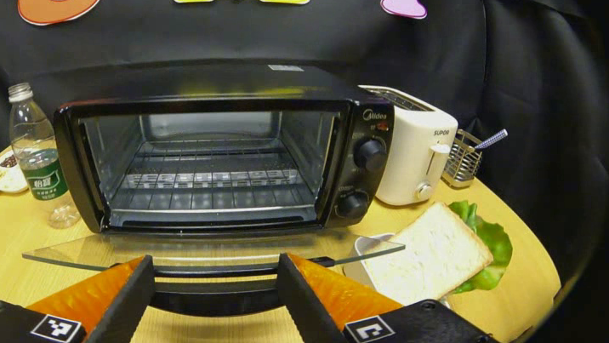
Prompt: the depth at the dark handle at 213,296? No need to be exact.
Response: The depth is 5 inches.

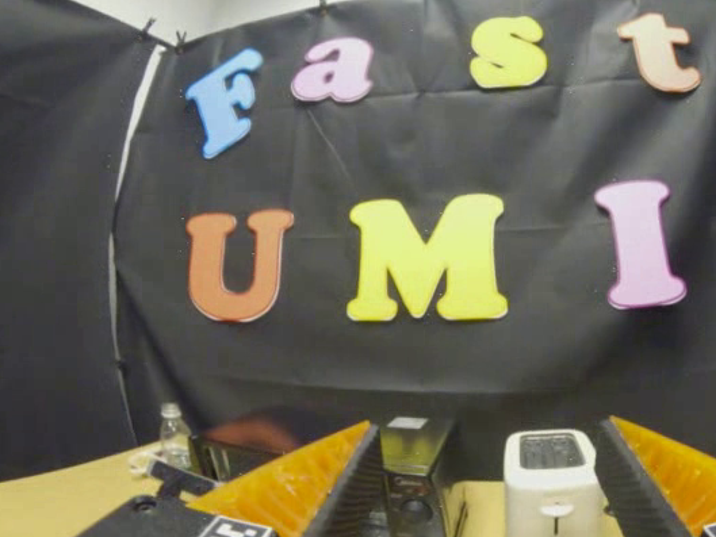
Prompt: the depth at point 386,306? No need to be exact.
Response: The depth is 36 inches.

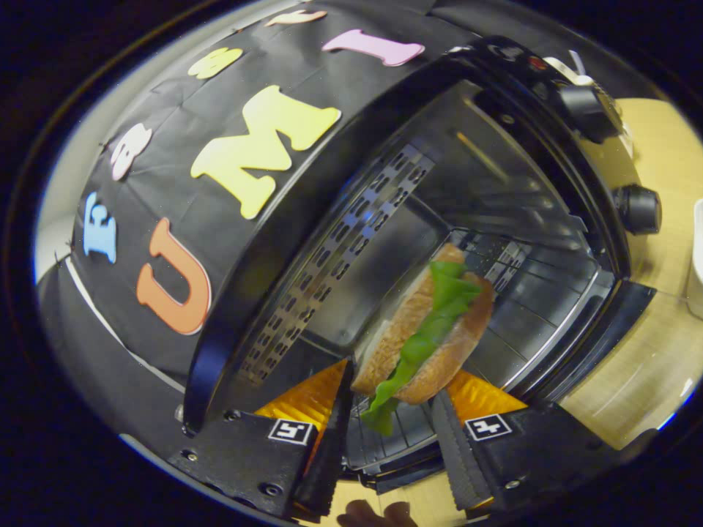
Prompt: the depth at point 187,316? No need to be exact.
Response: The depth is 21 inches.

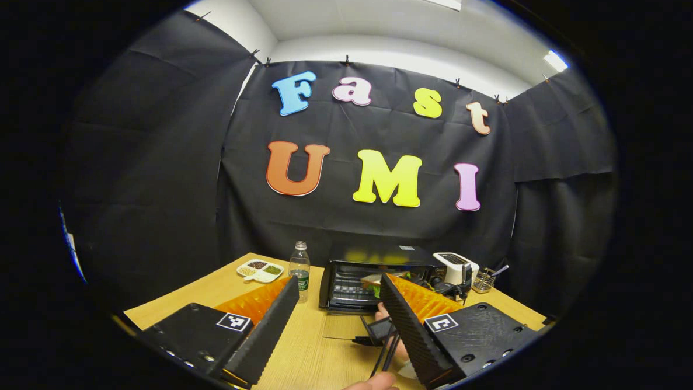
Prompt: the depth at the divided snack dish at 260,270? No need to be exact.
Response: The depth is 23 inches.

